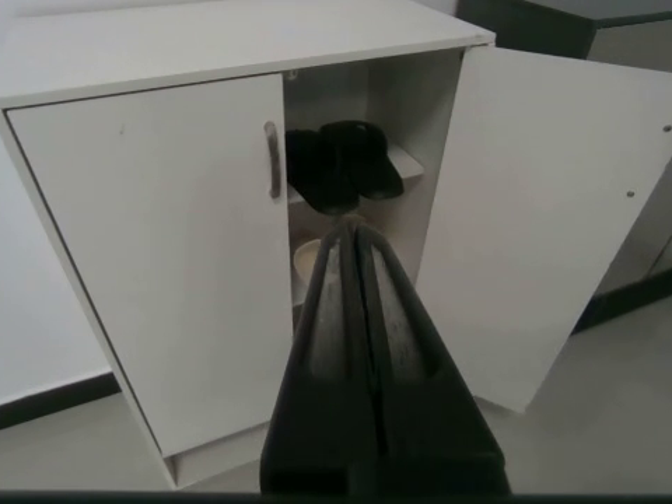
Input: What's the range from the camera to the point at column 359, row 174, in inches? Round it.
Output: It's roughly 26 in from the lens.
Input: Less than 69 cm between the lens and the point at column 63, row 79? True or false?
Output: true
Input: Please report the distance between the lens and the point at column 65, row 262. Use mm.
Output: I'd estimate 460 mm.
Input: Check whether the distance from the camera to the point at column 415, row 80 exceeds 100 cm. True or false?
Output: false
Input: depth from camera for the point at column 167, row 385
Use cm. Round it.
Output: That's 66 cm.
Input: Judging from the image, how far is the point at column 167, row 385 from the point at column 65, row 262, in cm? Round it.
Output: Around 28 cm, point to point.
